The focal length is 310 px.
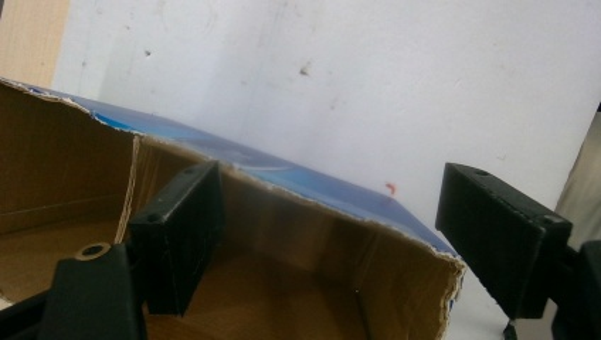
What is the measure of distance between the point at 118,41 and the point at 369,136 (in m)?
0.264

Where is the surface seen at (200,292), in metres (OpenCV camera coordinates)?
(-0.065, 0.081, 0.201)

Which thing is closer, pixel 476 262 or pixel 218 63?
pixel 476 262

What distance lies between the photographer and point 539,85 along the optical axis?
0.878 feet

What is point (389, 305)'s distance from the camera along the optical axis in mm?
200

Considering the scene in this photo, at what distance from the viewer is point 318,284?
27.4 cm

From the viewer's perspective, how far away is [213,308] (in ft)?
0.627

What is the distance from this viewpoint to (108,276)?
0.195ft

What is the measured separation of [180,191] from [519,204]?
0.084m

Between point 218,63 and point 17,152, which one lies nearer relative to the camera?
point 17,152

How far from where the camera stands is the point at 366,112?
0.284m

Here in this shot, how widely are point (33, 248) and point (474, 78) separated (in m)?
0.356

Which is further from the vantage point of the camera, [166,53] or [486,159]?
[166,53]

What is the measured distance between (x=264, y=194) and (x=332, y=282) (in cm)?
10.4

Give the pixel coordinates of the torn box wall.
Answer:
[318,213]

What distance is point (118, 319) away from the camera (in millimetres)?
50

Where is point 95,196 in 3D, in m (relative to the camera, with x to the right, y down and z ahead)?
(-0.172, 0.022, 0.257)

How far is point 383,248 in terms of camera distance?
255 millimetres
